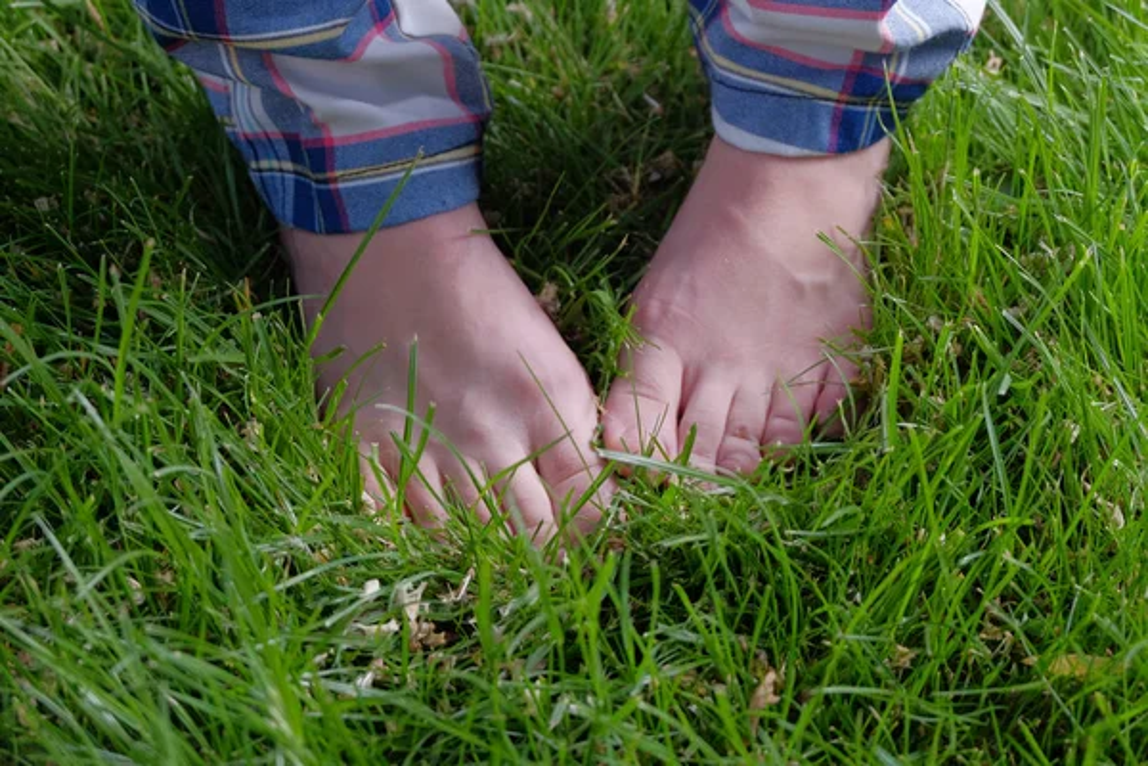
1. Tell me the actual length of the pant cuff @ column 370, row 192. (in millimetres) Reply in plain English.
close to 67 millimetres
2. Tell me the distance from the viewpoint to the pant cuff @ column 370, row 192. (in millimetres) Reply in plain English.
Approximately 611 millimetres.
